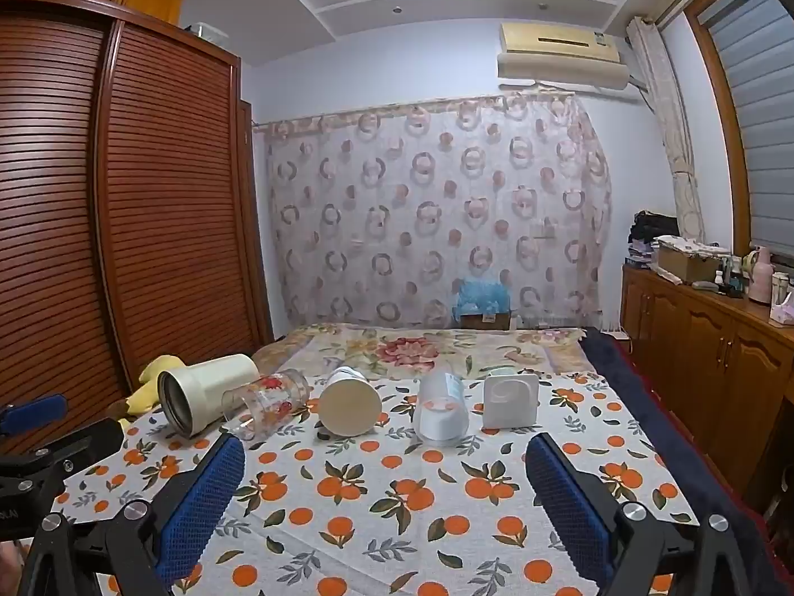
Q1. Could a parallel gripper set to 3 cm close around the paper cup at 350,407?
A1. no

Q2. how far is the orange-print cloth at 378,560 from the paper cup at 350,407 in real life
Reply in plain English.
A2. About 18.5 cm, straight-line.

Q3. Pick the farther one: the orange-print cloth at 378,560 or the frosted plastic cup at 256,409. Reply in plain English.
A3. Probably the frosted plastic cup.

